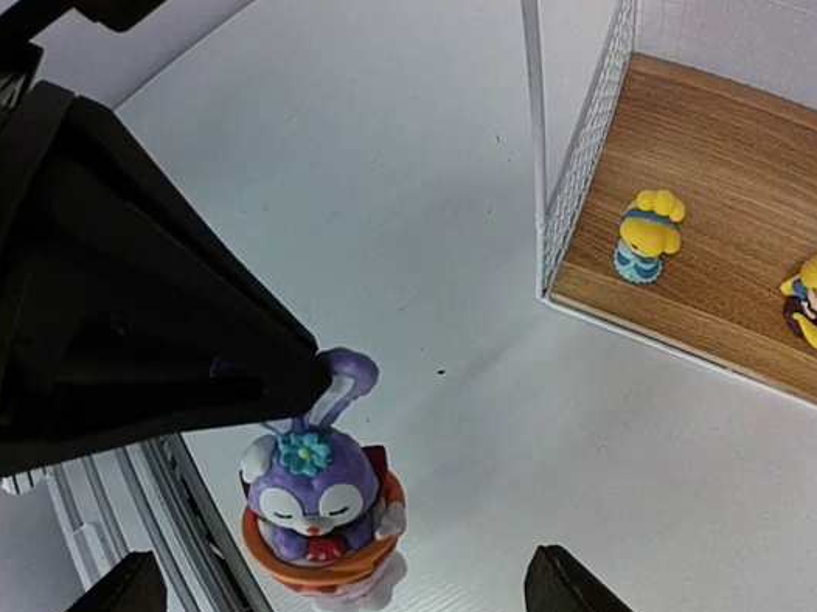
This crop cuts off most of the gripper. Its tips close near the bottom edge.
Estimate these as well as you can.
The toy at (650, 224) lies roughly 8 inches from the fingertips.
